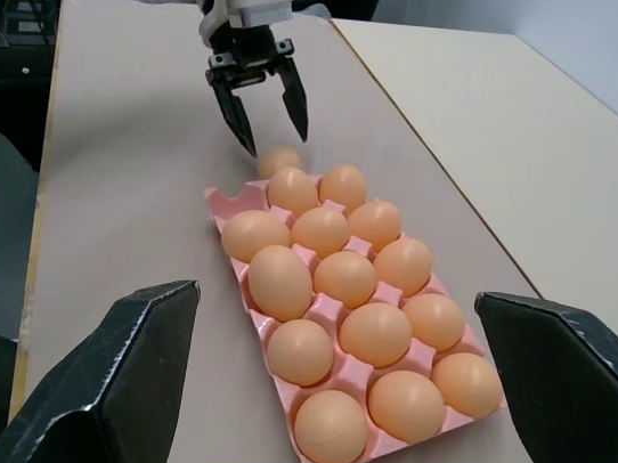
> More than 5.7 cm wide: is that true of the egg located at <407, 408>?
No.
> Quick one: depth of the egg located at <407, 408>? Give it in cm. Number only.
24.1
